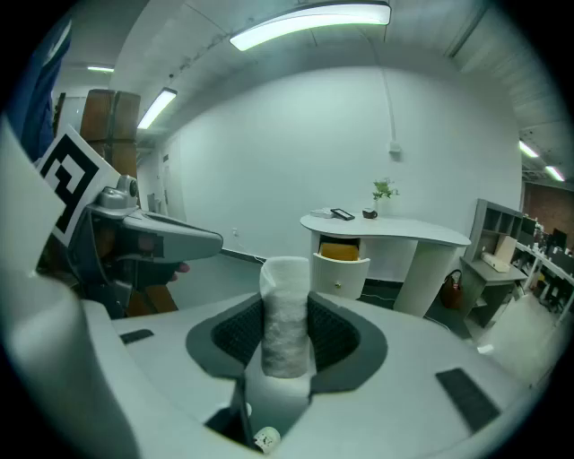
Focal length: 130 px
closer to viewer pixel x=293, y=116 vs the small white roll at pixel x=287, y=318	small white roll at pixel x=287, y=318
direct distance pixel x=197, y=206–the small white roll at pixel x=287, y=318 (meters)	2.441
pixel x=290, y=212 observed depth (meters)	1.394
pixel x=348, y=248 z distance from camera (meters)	0.810
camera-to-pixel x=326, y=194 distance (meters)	1.197
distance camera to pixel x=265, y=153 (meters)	1.306
